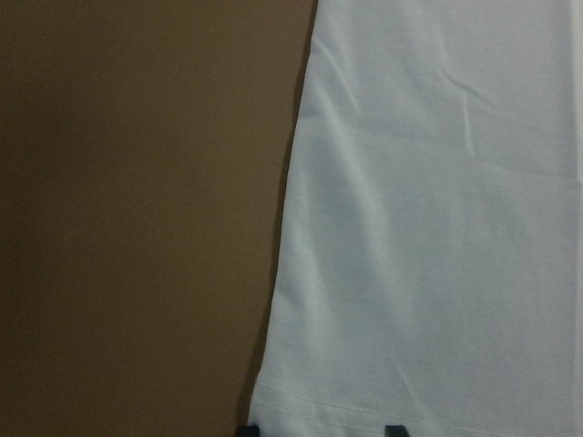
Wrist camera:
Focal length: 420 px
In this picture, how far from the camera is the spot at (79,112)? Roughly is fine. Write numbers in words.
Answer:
One hundred seventy millimetres.
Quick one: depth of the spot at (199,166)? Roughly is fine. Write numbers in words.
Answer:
One hundred seventy-four millimetres.
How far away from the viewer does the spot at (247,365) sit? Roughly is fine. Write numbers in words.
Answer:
One hundred sixty-one millimetres.
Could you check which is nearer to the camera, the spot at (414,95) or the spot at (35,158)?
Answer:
The spot at (35,158).
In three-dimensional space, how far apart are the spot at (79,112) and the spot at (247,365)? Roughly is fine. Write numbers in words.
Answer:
One hundred twenty millimetres.
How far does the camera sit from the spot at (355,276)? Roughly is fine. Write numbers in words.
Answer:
One hundred seventy-six millimetres.
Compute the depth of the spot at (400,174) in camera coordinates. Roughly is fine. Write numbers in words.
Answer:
One hundred ninety-one millimetres.
